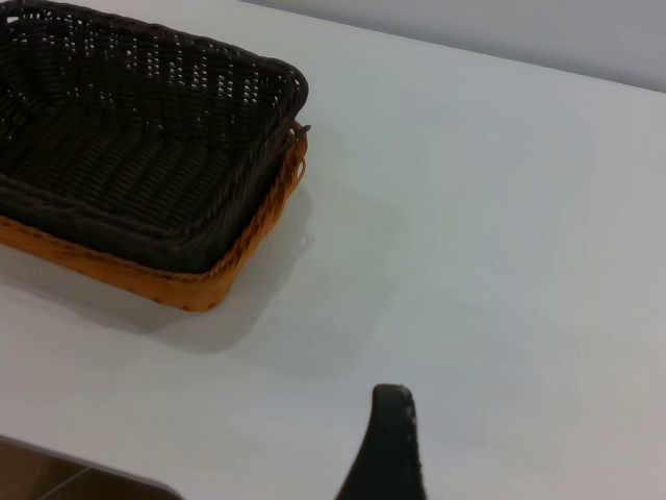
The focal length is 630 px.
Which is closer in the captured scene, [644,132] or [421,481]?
[421,481]

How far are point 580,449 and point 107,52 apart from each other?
0.530 meters

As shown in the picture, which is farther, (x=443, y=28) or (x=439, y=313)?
(x=443, y=28)

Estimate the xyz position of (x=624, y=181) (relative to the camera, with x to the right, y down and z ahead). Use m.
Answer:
(0.299, -0.074, 0.644)

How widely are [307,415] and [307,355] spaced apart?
0.163 ft

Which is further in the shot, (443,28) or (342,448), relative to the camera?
(443,28)

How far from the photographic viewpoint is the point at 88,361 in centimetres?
49.8

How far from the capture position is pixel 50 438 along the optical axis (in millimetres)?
462

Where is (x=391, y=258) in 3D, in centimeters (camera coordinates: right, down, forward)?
(5.8, 0.3, 57.2)

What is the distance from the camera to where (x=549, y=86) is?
2.354ft

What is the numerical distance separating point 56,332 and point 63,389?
0.050 meters

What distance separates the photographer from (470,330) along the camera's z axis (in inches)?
21.09

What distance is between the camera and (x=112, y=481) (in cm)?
46.2

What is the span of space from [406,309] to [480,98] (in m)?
0.288

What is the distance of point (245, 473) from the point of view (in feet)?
1.499

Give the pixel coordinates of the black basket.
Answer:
(125, 135)

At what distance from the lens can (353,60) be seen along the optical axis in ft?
2.367

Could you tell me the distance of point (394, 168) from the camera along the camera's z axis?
63.4cm
